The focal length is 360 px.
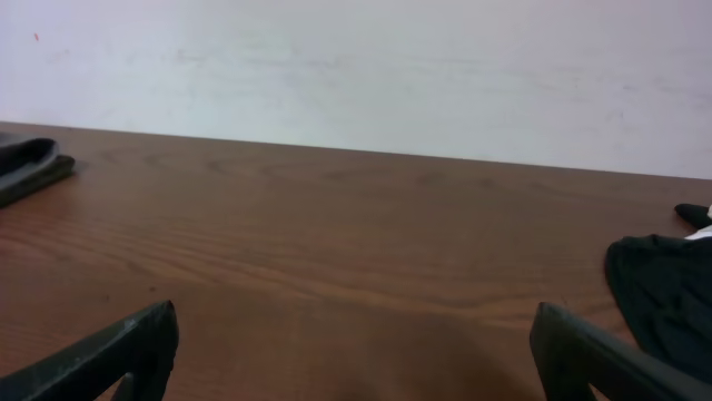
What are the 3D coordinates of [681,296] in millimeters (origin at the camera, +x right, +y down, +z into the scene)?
(291, 87, 317)

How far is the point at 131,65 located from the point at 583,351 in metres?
0.735

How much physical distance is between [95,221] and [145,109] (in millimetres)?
296

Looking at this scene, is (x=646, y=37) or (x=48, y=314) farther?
(x=646, y=37)

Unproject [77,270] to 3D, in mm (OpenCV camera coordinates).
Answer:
(-279, 72, 361)

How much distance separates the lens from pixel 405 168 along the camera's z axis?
56.4 cm

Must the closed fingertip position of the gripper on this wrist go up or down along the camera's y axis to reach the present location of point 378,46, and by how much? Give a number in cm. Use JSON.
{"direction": "up", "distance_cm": 25.7}

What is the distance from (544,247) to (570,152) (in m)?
0.235

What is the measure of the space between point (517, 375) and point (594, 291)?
136mm

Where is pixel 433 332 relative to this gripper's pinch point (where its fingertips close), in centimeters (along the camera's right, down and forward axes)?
(6.7, 7.6, 20.4)

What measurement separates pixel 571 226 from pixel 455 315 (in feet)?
0.718

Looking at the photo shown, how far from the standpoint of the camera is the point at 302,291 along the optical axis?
13.34 inches

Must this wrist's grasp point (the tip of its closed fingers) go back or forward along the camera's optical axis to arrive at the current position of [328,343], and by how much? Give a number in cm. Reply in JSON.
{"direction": "forward", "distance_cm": 19.4}

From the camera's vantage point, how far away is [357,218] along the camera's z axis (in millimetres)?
444

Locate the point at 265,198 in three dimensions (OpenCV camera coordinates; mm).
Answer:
(-118, 0, 486)

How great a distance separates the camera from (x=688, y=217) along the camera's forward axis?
1.438ft

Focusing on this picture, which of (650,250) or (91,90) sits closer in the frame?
(650,250)

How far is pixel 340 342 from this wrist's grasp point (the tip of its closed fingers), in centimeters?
21.1

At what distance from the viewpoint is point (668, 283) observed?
0.332 m

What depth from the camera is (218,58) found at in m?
0.578

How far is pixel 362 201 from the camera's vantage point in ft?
1.577

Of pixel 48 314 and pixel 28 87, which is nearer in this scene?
pixel 48 314

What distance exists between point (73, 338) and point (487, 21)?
1.879 ft

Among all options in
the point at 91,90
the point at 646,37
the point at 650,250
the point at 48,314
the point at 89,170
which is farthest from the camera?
the point at 91,90

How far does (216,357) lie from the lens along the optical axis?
0.913 ft

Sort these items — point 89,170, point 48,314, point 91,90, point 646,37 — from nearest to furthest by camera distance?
point 48,314, point 646,37, point 89,170, point 91,90

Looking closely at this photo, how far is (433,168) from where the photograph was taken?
56.4 cm
